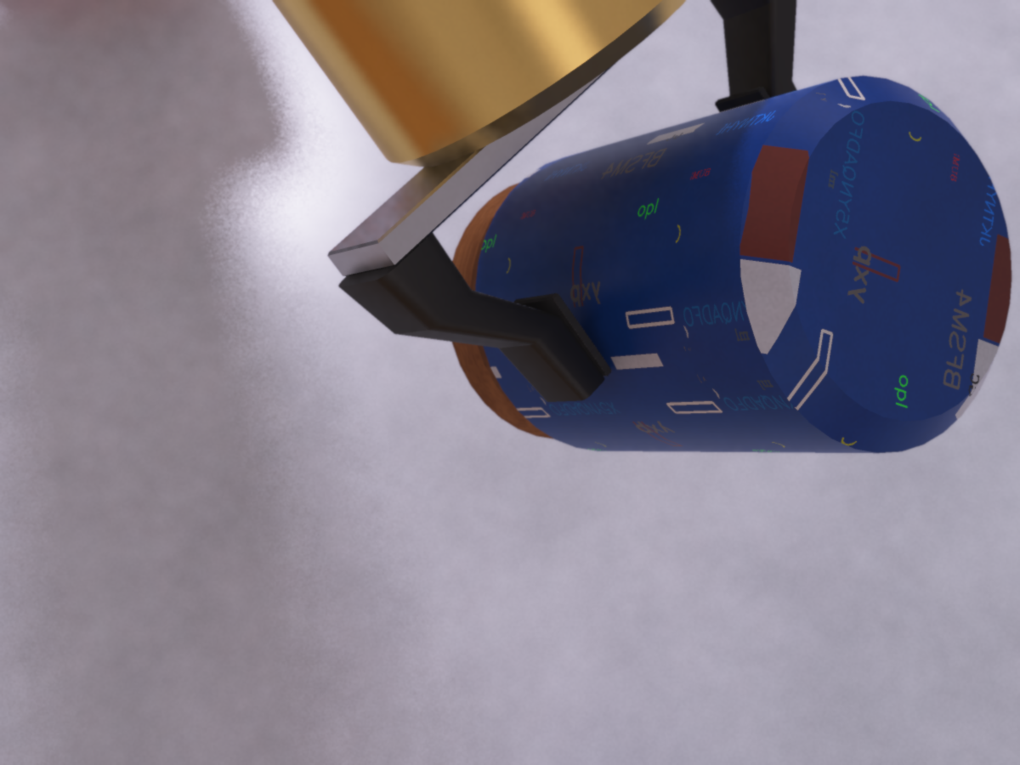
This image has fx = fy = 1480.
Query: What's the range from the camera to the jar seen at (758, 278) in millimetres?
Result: 261 mm
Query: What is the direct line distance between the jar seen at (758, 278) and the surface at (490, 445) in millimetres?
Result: 272 mm
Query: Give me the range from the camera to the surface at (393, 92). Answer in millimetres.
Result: 277 mm
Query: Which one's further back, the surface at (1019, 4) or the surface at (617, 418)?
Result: the surface at (1019, 4)
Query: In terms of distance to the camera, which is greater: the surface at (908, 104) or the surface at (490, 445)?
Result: the surface at (490, 445)
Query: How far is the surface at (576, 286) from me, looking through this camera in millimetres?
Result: 304 mm
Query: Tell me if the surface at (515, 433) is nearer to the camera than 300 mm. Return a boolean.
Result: false
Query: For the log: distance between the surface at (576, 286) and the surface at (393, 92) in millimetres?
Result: 57 mm
